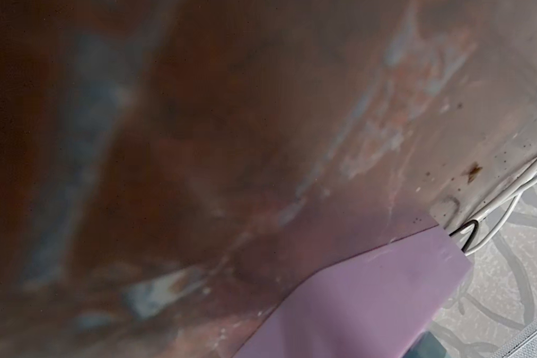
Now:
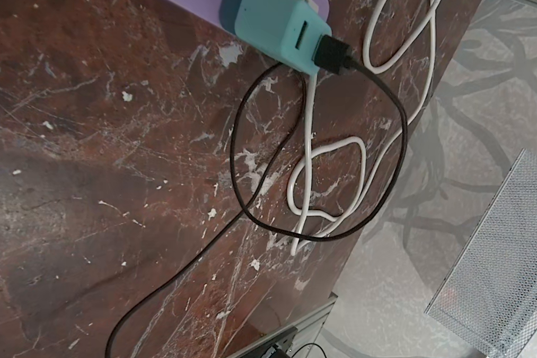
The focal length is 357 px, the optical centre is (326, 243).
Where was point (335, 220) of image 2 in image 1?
hidden
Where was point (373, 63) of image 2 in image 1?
[466, 223]
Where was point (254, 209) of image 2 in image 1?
hidden
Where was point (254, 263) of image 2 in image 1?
out of view
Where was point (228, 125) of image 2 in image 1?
hidden
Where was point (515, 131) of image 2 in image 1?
out of view
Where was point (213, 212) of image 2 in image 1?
out of view
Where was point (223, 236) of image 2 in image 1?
out of view
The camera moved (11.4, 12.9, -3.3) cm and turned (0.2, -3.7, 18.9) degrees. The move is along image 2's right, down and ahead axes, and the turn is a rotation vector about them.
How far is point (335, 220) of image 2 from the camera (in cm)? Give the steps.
Same point in image 1: hidden, so can't triangulate
Depth by eye: about 58.0 cm
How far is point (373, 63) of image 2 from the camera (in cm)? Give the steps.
Same point in image 1: (466, 223)
Lens distortion: small, but non-square pixels can throw off triangulation
Depth by eye: about 43.3 cm
